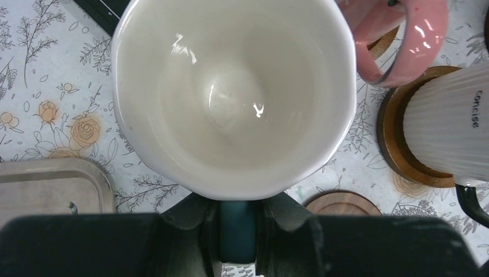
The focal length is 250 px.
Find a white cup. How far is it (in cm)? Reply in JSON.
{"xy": [234, 92], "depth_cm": 11.2}
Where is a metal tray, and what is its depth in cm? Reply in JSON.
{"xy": [61, 186], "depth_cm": 22.7}
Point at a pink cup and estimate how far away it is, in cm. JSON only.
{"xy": [372, 17], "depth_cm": 15.7}
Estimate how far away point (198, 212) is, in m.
0.077
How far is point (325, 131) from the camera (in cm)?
8.9
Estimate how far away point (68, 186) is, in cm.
22.7
